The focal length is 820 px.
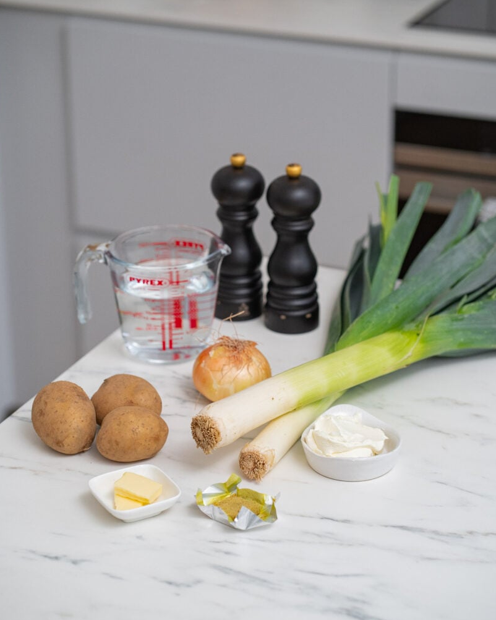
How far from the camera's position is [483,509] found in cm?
88

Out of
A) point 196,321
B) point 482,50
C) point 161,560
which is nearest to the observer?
point 161,560

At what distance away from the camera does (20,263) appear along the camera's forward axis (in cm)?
268

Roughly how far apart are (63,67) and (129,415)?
1.74m

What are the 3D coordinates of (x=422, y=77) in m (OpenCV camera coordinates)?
(0.44, -0.59, 2.08)

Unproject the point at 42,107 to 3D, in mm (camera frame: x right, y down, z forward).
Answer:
(-621, -612, 2476)

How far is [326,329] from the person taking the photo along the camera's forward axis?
1297 mm

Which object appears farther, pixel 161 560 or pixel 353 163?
pixel 353 163

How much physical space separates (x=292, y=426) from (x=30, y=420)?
1.09 ft

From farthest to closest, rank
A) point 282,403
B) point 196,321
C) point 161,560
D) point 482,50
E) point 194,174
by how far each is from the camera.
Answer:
point 194,174, point 482,50, point 196,321, point 282,403, point 161,560

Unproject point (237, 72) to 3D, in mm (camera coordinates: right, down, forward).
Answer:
(-28, -650, 2237)

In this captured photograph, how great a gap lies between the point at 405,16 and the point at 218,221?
766 mm

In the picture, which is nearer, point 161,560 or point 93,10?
point 161,560

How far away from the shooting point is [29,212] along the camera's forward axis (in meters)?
2.61

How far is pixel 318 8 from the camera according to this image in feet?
7.66

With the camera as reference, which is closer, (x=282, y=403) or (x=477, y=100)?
(x=282, y=403)

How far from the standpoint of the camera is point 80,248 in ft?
8.50

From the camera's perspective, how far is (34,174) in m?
2.56

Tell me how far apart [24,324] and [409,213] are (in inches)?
67.8

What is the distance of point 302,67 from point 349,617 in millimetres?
1700

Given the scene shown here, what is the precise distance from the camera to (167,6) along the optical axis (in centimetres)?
233

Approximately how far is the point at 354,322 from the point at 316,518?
36 centimetres

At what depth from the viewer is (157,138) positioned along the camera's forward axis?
239 centimetres
